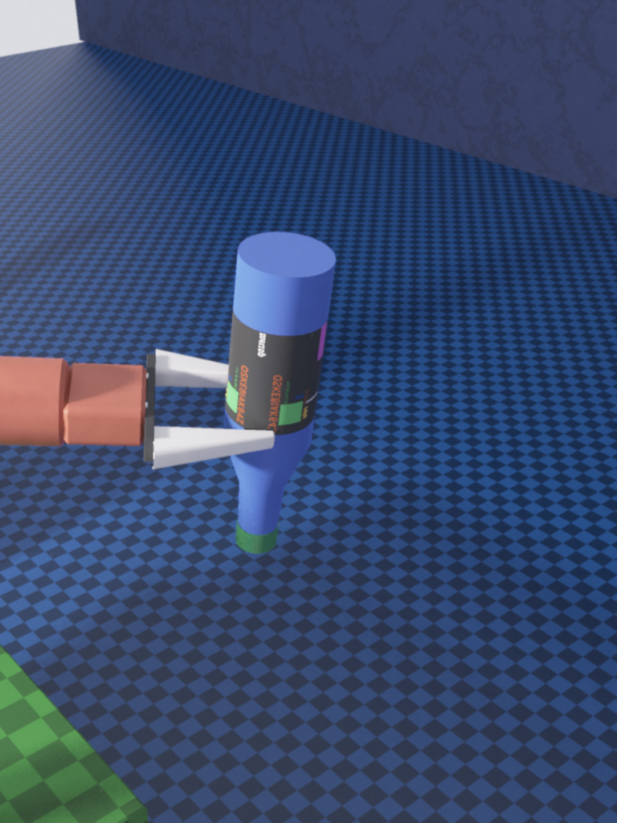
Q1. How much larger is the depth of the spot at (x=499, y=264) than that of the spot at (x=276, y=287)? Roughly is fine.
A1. Looks like 270 cm.

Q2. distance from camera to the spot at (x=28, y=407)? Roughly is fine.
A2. Roughly 70 cm from the viewpoint.

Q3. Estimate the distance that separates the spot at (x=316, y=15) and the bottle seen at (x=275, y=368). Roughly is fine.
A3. Roughly 428 cm in a straight line.

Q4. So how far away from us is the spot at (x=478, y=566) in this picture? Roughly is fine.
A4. Somewhere near 212 cm.

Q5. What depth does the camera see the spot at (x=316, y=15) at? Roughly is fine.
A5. Approximately 467 cm.

